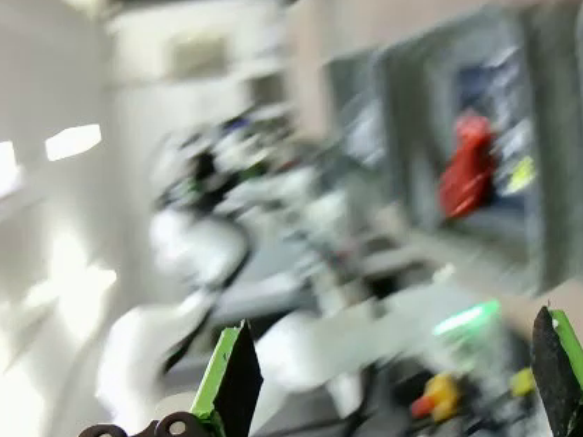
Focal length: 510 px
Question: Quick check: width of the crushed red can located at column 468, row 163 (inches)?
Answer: 1.8 inches

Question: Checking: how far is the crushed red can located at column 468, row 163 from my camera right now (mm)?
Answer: 505 millimeters

